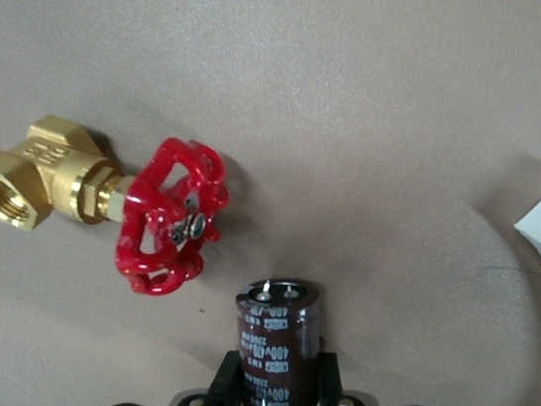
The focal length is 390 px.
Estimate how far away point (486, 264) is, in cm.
14.7
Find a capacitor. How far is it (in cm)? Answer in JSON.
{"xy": [277, 310], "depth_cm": 13.0}
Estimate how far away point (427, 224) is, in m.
0.144
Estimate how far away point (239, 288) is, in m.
0.156
